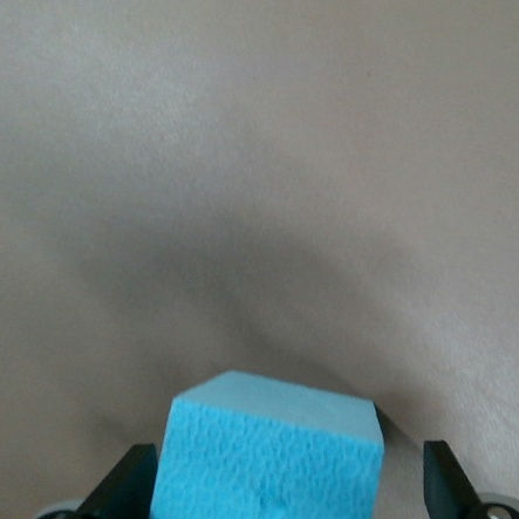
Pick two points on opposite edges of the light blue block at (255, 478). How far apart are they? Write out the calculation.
Actual size ≈ 5.6 cm
Edge pixels: (161, 461), (374, 501)
Size in the image = √((374 − 161)² + (501 − 461)²) = 217 px
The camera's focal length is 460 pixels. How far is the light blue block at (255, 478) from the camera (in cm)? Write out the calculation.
Distance = focal length × actual size ÷ size in the image = 460 × 5.6 ÷ 217 = 11.9 cm
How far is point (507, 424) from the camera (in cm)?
17.3
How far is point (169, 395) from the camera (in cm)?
18.2
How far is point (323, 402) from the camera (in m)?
0.156
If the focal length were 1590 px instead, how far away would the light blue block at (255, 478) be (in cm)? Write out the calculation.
Distance = focal length × actual size ÷ size in the image = 1590 × 5.6 ÷ 217 = 41.0 cm
